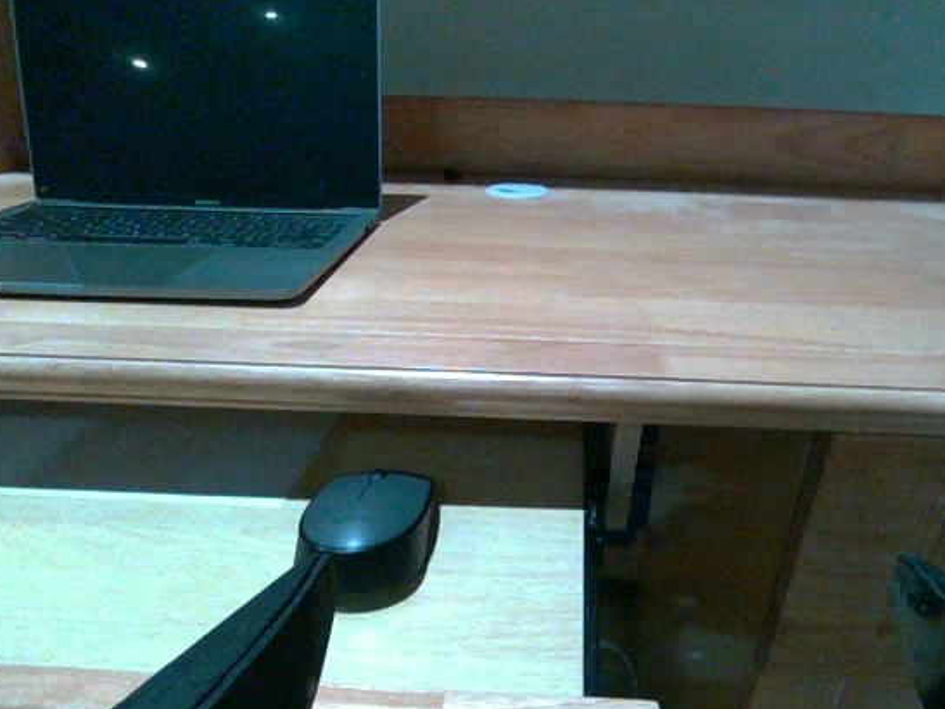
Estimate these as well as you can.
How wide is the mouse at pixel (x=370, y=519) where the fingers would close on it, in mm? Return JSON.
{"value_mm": 57}
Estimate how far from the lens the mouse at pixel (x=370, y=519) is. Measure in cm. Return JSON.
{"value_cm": 28.7}
